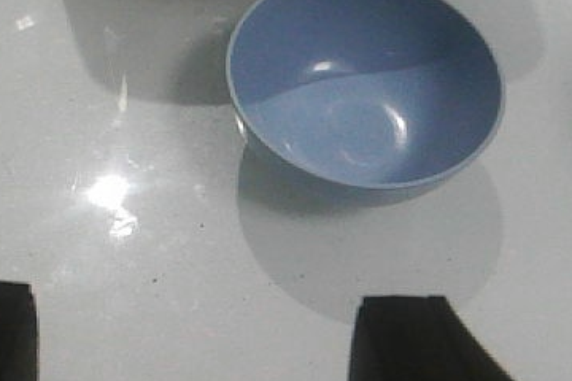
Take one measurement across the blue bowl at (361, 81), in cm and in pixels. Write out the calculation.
True span ≈ 13.3 cm
Edges: (229, 44), (498, 121)
Apparent span = sqrt((498 - 229)^2 + (121 - 44)^2) = 280 px
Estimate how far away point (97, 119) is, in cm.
43.0
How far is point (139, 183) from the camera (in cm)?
40.8
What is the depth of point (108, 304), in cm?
37.1
